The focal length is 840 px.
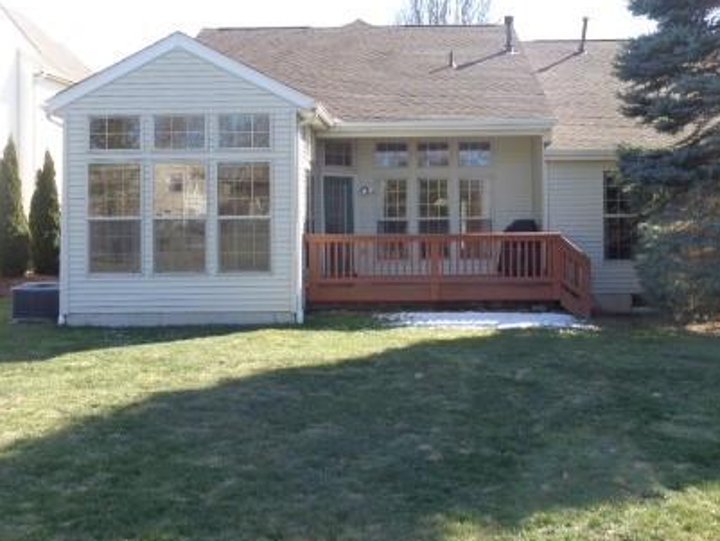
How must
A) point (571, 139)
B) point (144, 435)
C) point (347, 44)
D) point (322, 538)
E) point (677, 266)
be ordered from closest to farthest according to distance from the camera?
point (322, 538) → point (144, 435) → point (677, 266) → point (571, 139) → point (347, 44)

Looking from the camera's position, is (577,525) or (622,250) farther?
(622,250)

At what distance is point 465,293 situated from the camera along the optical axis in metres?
12.6

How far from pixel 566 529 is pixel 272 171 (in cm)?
802

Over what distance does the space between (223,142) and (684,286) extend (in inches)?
253

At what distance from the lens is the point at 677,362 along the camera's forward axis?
848 centimetres

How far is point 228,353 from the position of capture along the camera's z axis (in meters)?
9.29

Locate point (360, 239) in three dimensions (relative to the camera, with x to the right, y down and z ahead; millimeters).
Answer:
(4, -458, 12454)

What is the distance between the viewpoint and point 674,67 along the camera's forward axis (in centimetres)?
1122

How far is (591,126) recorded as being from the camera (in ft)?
48.4

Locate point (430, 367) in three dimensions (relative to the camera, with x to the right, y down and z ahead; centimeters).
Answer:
(68, 94, 819)

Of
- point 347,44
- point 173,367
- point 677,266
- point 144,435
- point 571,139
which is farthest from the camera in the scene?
point 347,44

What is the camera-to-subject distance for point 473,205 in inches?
599

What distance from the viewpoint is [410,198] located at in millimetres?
15337

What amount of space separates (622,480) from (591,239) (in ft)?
32.0

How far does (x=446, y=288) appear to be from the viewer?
12.7 meters

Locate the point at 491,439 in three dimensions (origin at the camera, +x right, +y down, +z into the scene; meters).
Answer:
(0.91, 1.16, 5.82)

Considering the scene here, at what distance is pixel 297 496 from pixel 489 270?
27.8ft

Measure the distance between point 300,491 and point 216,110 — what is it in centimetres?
761

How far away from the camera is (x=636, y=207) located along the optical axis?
11890mm

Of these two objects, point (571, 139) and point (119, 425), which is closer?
point (119, 425)

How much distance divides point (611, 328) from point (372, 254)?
146 inches

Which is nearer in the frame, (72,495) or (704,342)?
(72,495)
